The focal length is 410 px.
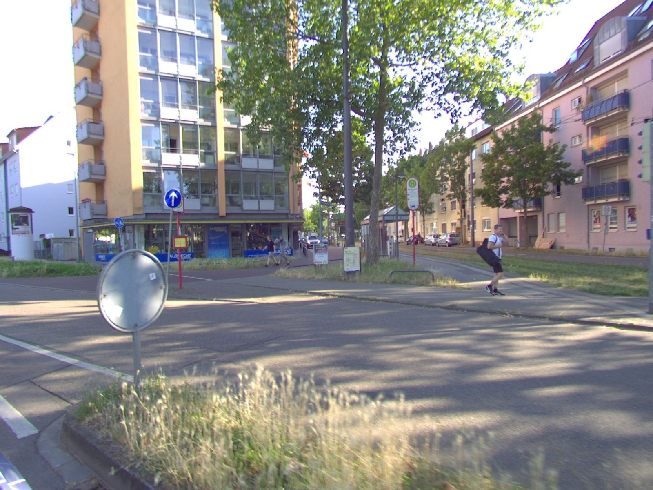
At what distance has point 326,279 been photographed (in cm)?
1532

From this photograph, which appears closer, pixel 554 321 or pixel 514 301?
pixel 554 321

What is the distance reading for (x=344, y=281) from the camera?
47.3 feet

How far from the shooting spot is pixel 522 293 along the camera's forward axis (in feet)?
34.2

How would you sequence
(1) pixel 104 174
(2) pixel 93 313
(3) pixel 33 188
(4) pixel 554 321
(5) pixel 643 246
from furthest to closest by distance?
(3) pixel 33 188 → (1) pixel 104 174 → (5) pixel 643 246 → (2) pixel 93 313 → (4) pixel 554 321

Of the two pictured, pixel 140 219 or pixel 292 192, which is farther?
pixel 292 192

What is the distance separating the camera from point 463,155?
145 ft

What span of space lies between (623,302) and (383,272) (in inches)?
320

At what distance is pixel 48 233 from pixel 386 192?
46223mm

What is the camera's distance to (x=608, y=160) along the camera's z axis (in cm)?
2835

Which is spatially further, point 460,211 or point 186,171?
point 460,211

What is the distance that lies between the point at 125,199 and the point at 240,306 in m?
20.0

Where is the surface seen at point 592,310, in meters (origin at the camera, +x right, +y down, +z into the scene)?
(4.91, 1.19, 7.80)

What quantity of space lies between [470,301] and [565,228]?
28349 millimetres

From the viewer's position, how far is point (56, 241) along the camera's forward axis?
4280 centimetres

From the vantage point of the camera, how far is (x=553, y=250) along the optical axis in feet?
95.8

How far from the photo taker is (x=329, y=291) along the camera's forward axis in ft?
38.0

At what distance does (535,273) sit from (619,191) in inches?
647

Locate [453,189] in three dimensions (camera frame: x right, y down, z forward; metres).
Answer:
(14.44, -6.12, 47.24)

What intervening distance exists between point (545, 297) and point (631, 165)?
22.8 metres

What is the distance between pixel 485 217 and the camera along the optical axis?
46.0m

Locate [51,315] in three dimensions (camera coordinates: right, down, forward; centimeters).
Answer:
(-589, 147, 844)

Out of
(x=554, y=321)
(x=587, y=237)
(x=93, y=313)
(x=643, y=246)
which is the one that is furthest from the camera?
(x=587, y=237)
